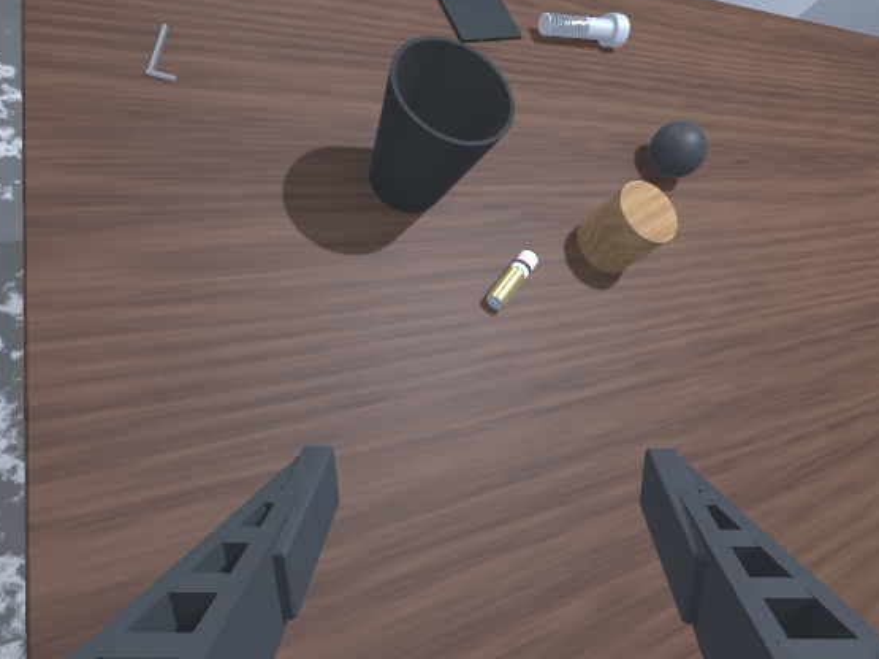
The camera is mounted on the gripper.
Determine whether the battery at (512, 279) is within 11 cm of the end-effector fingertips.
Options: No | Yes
No
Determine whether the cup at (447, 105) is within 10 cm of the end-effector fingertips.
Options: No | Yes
No
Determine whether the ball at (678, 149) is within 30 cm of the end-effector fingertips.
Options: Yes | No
No
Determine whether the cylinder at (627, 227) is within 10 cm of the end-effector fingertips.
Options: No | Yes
No
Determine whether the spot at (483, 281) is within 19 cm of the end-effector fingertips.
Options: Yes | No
No
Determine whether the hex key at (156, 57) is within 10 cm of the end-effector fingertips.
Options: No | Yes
No
